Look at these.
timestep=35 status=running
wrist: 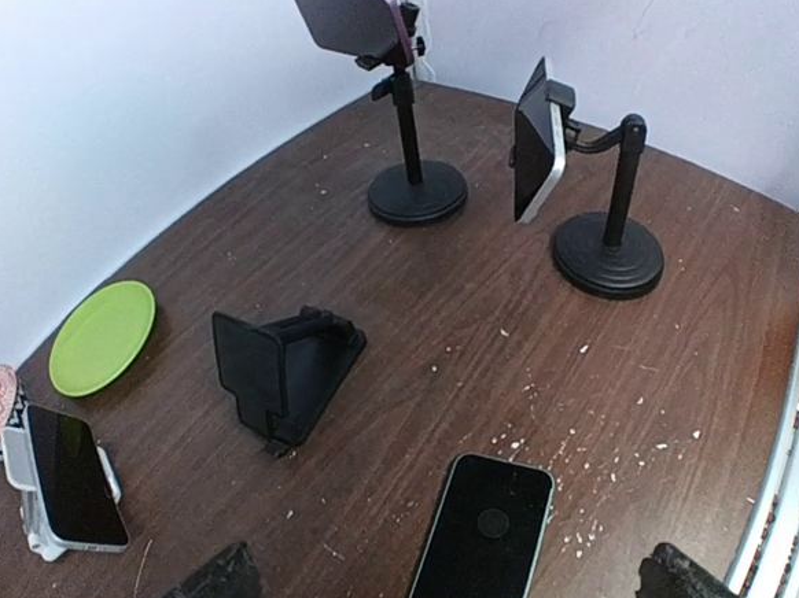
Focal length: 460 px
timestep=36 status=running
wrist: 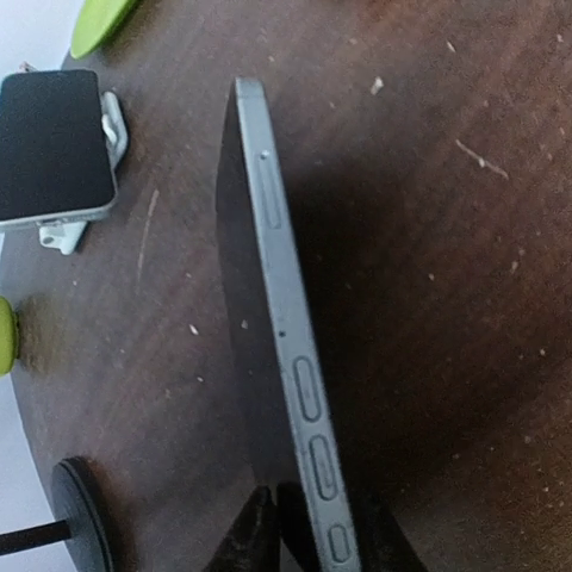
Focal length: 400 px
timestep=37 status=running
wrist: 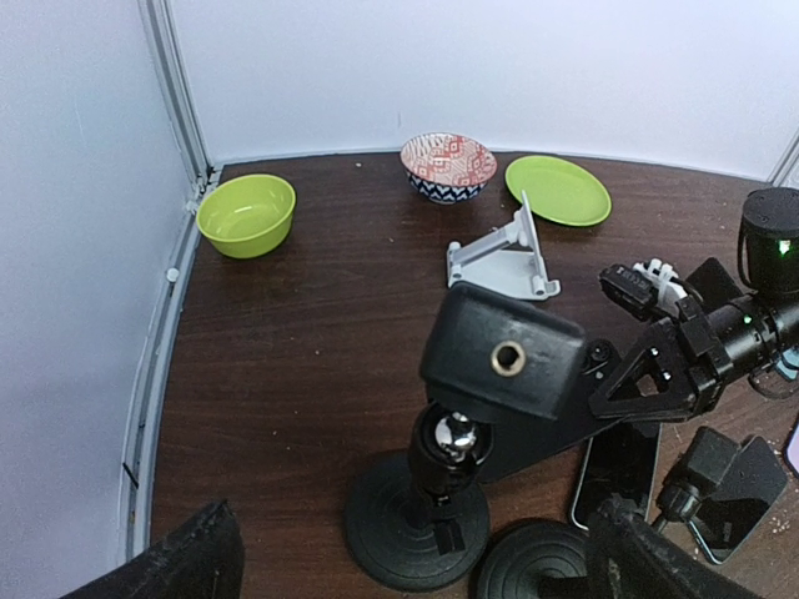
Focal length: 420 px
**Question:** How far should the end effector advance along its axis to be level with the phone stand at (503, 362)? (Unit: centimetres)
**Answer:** 1.6

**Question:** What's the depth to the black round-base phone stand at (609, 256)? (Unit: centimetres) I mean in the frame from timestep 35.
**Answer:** 41.0

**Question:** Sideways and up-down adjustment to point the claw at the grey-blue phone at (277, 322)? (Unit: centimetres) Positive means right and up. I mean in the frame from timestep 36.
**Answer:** [-0.7, 5.4]

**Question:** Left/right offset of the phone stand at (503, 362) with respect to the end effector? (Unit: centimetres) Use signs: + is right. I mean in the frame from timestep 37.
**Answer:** 2.0

